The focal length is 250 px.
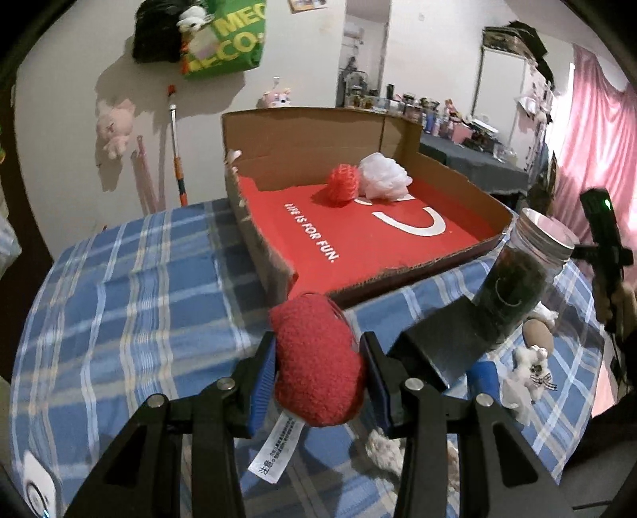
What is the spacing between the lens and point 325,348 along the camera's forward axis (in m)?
0.100

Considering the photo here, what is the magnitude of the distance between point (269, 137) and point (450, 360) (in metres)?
0.357

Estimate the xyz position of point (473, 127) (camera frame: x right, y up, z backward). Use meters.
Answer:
(1.126, 1.081, -1.264)

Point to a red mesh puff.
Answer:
(342,185)

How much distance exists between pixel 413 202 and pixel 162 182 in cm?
111.4

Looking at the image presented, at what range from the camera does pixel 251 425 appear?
6.4 centimetres

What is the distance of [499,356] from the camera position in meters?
0.183

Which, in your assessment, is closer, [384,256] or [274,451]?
[274,451]

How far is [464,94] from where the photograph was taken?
128.3 cm

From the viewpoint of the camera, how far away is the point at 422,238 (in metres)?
0.313

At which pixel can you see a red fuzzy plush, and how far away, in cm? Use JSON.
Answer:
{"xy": [317, 359], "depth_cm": 9.6}

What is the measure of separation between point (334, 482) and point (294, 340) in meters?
0.100

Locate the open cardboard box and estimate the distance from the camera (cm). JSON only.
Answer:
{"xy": [398, 275], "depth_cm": 20.3}

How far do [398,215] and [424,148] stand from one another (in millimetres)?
683

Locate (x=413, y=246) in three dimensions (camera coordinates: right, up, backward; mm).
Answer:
(120, 38, -294)

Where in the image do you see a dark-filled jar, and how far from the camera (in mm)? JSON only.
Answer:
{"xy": [514, 283], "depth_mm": 149}

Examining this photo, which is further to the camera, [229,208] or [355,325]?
[229,208]

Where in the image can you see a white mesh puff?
[384,181]

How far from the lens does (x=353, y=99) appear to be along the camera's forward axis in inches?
42.45

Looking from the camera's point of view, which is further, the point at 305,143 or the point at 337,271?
the point at 305,143

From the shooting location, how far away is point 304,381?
0.299ft

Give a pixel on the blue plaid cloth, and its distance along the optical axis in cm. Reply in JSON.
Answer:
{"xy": [120, 311], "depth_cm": 18.2}

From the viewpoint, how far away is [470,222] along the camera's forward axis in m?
0.347
